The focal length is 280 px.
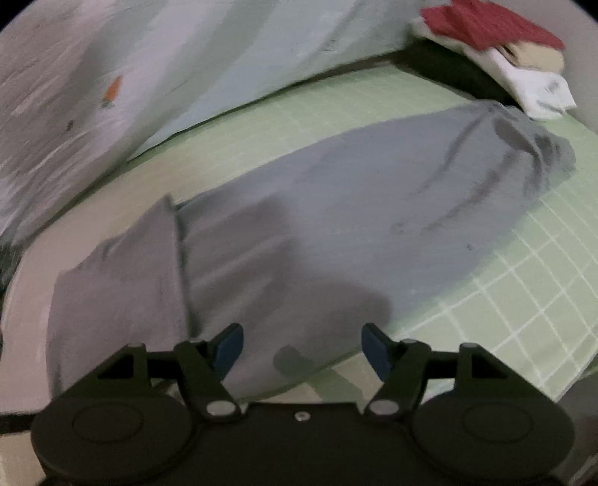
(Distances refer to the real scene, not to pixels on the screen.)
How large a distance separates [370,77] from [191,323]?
59.8cm

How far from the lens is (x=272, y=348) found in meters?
0.199

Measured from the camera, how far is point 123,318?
236 mm

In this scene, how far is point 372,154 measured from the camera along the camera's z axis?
0.312m

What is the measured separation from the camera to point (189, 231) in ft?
0.993

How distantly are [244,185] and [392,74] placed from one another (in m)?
0.464

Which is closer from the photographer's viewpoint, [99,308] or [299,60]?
[99,308]

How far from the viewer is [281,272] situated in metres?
0.238

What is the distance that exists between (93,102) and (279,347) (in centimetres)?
56.1

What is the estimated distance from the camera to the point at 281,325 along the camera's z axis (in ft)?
0.682

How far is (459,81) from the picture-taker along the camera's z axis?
1.274 ft

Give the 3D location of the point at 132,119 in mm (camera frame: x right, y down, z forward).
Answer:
(-341, -277, 422)

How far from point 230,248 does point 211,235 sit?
35mm

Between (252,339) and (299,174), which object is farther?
(299,174)

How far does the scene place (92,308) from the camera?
25.7 centimetres

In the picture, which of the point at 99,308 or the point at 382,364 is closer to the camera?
the point at 382,364

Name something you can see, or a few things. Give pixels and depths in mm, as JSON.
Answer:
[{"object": "green mat", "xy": [523, 292], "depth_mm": 183}]

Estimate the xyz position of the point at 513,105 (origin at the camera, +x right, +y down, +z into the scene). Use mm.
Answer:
(360, -263, 319)
